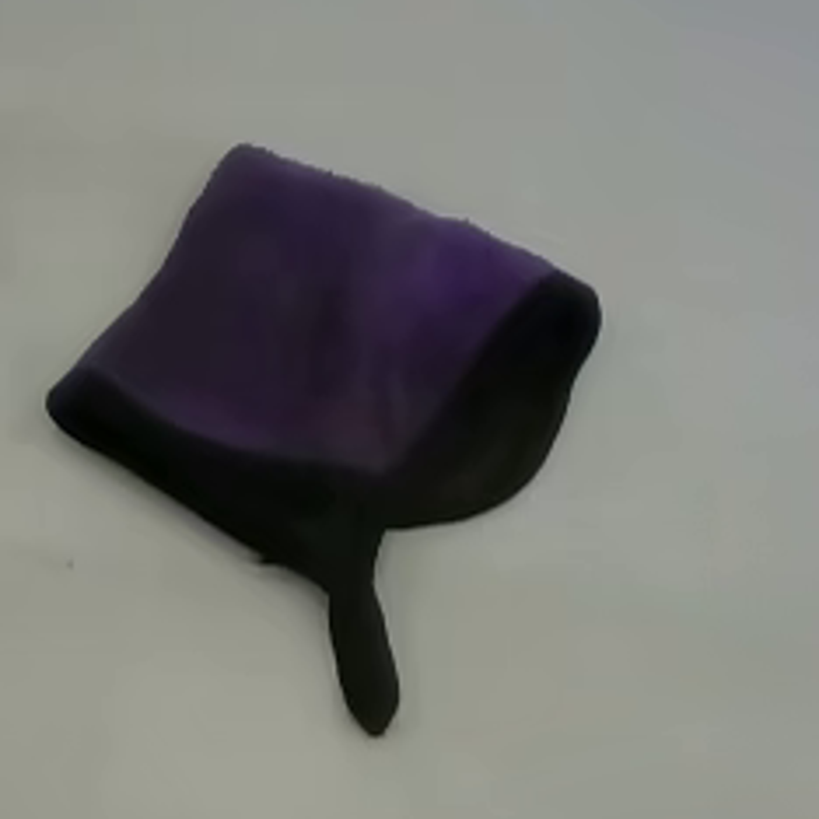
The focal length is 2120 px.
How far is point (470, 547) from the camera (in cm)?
56.1
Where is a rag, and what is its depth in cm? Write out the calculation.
Pixel: (320, 362)
Opposite edges: (132, 305), (485, 513)
Span in pixels = √((485 − 132)² + (513 − 305)²) = 410 px
True span ≈ 11.3 cm
Depth = focal length × true span / span in pixels = 2120 × 11.3 / 410 = 58.4 cm
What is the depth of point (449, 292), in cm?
58.4
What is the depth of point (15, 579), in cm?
55.1
